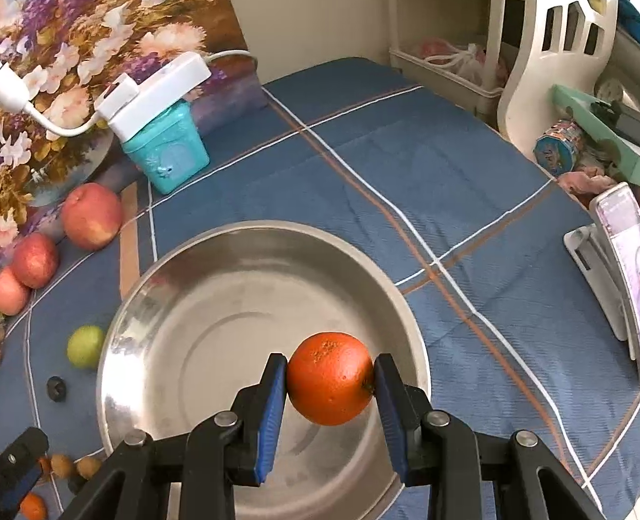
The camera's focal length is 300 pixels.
**Give me the range from the camera to the spot at pixel x=312, y=27. In millimetres, please.**
~377 millimetres

**Give me the range from the camera to the spot at pixel x=448, y=206. In millimetres, please.**
~237 millimetres

**Give me the range from the camera to the spot at pixel x=447, y=45. In millimetres, please.**
~365 millimetres

